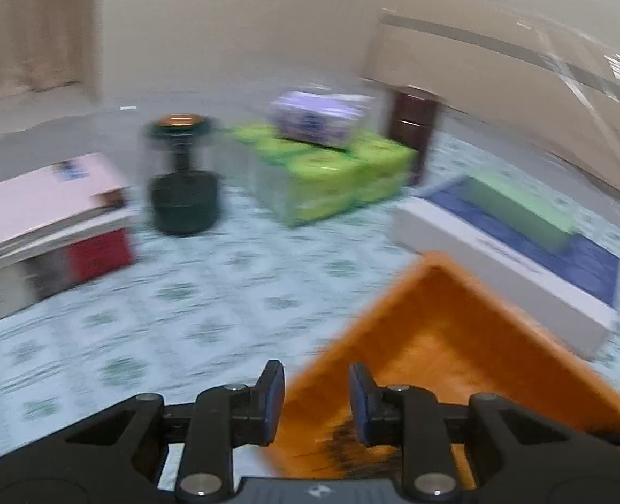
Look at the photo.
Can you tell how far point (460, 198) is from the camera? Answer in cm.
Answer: 61.4 centimetres or so.
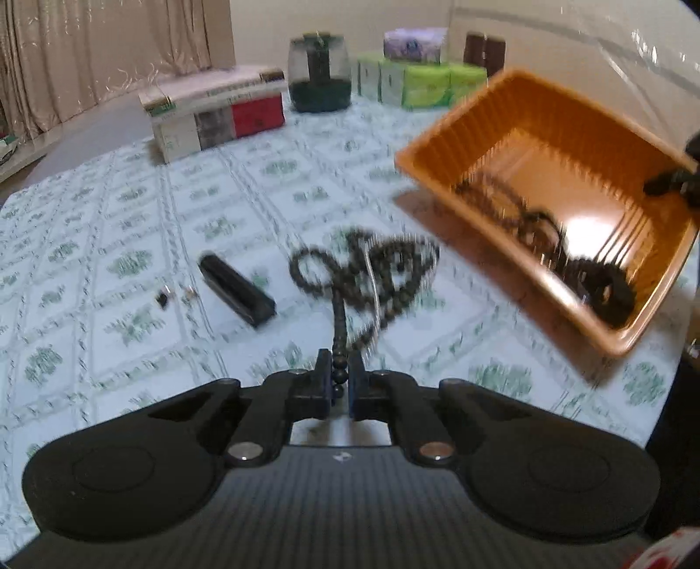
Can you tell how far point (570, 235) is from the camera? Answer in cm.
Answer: 24.2 centimetres or so.
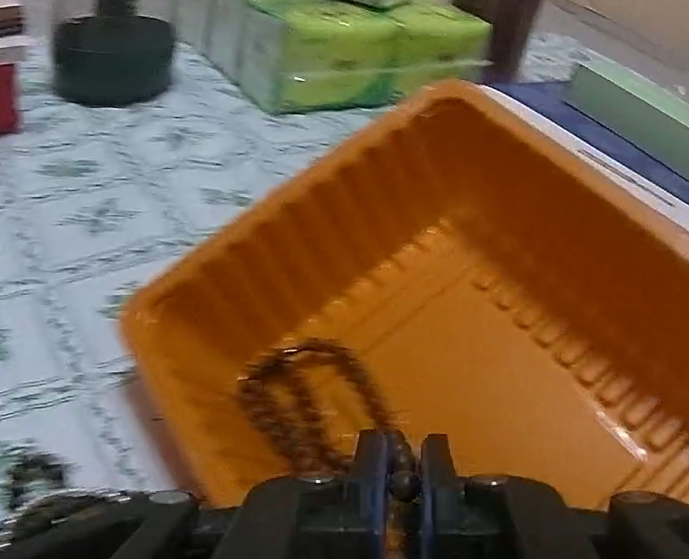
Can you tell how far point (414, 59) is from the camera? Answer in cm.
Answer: 65.1 centimetres or so.
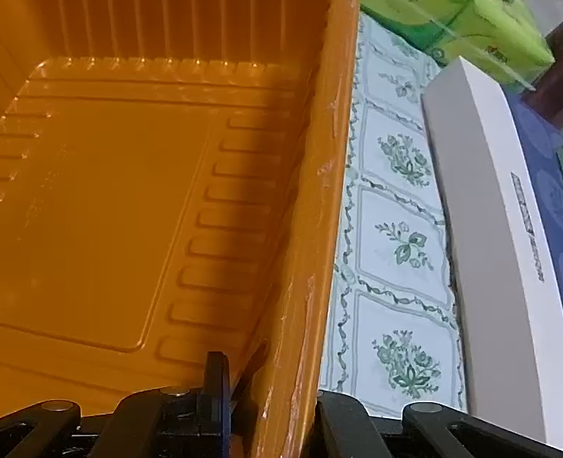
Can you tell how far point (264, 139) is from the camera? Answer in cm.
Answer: 22.1 centimetres or so.
